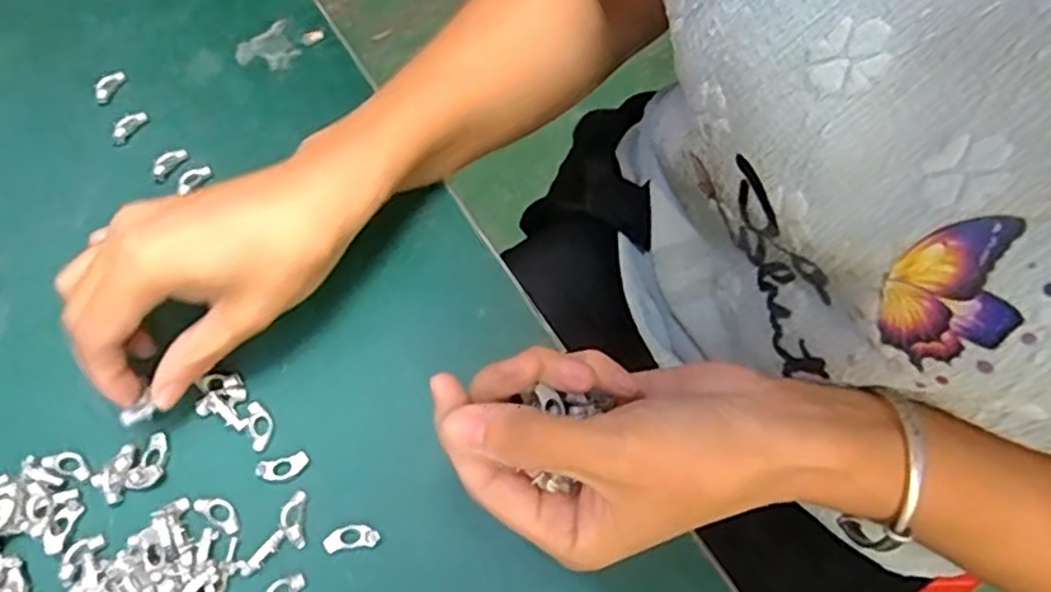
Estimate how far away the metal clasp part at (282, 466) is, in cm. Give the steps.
Opposite edges: (256, 474), (310, 460)
True size ~ 2.3 cm
Size in pixels = sqrt((310 - 256)**2 + (474 - 460)**2) = 56 px
Focal length ~ 720 px
Depth = focal length * true size / size in pixels = 720 * 2.3 / 56 = 29.6 cm
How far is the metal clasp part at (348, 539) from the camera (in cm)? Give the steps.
Opposite edges: (322, 542), (380, 534)
True size ~ 2.3 cm
Size in pixels = sqrt((380 - 322)**2 + (542 - 534)**2) = 59 px
Depth = focal length * true size / size in pixels = 720 * 2.3 / 59 = 28.1 cm
